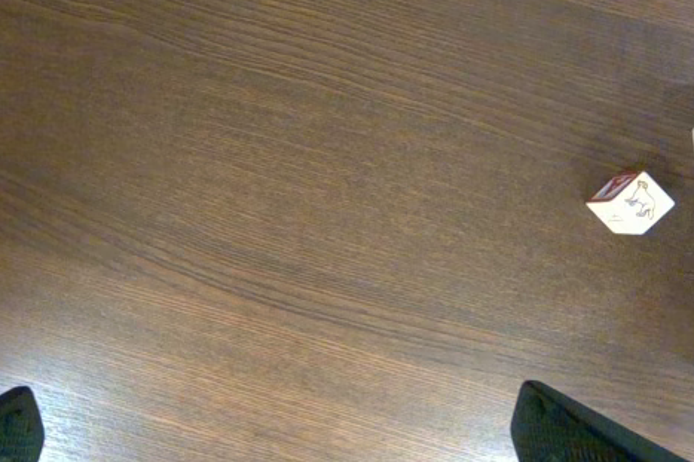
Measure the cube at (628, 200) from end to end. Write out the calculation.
Physical size: about 3.8 cm
Edges: (609, 181), (652, 224)
Size in the image = sqrt((652 - 609)^2 + (224 - 181)^2) = 61 px
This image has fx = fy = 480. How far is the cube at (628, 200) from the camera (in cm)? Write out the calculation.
Distance = focal length * physical size / size in the image = 480 * 3.8 / 61 = 29.9 cm
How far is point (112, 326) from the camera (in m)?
0.362
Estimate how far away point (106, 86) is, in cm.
35.7
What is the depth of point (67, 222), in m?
0.361
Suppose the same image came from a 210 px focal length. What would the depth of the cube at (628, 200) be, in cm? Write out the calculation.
Distance = focal length * physical size / size in the image = 210 * 3.8 / 61 = 13.1 cm
